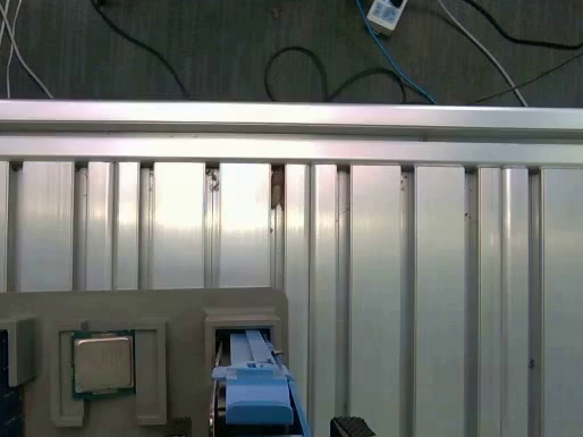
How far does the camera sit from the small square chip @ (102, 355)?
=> 25.2 centimetres
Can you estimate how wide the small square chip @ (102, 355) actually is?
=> 3.3 centimetres
